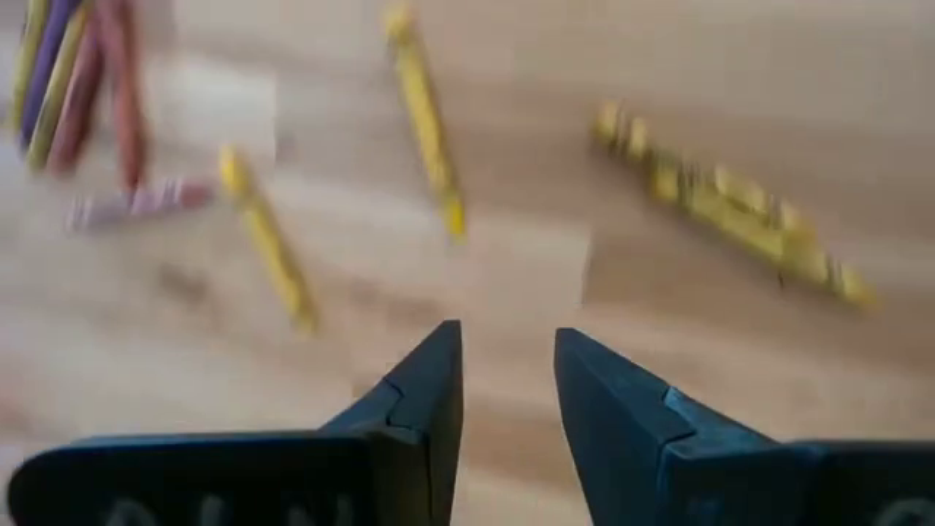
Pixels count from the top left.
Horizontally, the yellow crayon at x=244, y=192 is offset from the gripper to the left.
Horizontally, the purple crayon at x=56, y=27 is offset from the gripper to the left.
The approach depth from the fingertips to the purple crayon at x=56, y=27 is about 15 cm.
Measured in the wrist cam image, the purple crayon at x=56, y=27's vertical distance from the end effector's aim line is 8 cm up.
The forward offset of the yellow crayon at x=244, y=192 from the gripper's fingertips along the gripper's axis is 13 cm.
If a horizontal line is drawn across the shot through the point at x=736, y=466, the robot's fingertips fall above it.
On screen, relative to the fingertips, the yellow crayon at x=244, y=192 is higher.
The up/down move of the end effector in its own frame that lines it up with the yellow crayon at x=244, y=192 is 1 cm up.
